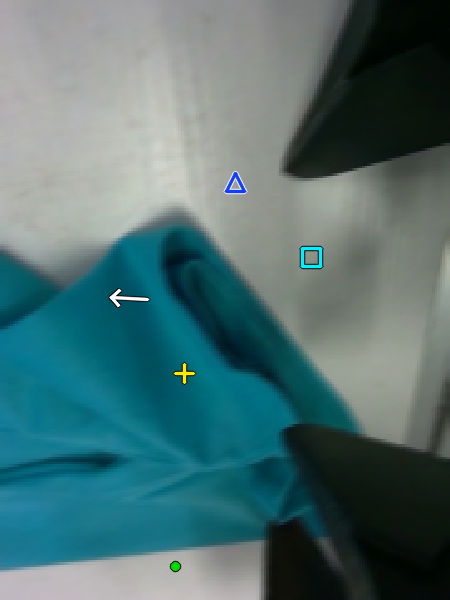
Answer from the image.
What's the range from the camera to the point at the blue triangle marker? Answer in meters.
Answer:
0.152 m
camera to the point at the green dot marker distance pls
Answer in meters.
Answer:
0.277 m
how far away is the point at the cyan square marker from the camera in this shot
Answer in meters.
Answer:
0.165 m
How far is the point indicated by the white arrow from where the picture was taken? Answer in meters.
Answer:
0.165 m
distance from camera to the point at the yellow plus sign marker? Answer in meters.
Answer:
0.183 m
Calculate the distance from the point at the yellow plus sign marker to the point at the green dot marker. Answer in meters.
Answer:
0.174 m
